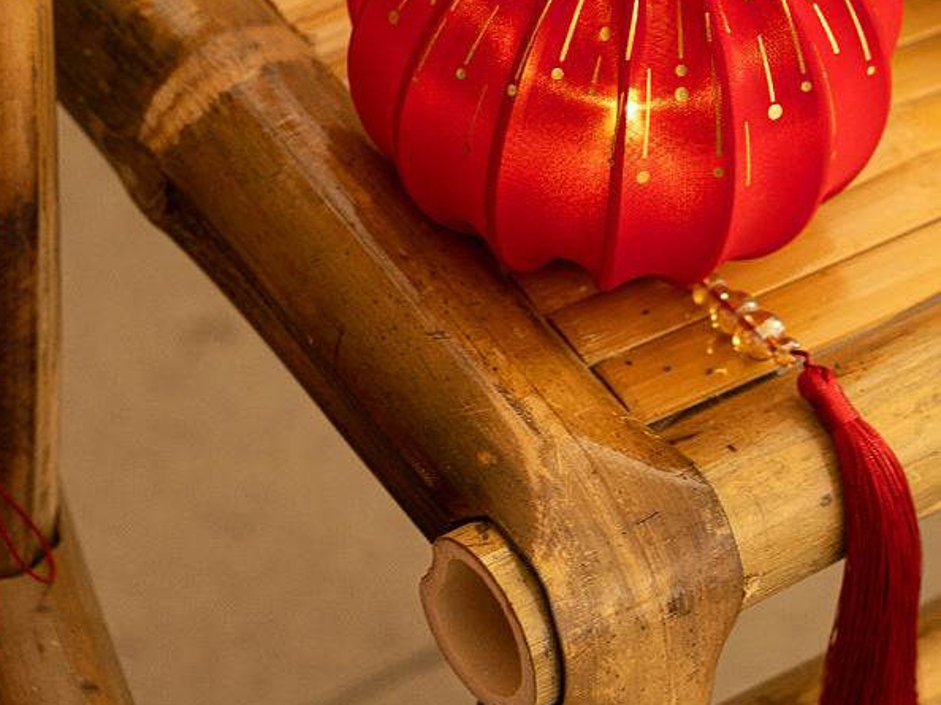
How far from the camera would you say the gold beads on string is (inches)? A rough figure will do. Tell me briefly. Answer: I'd say 34 in.
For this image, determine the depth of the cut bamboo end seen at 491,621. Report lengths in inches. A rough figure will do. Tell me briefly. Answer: The camera is 32 in from the cut bamboo end seen at 491,621.
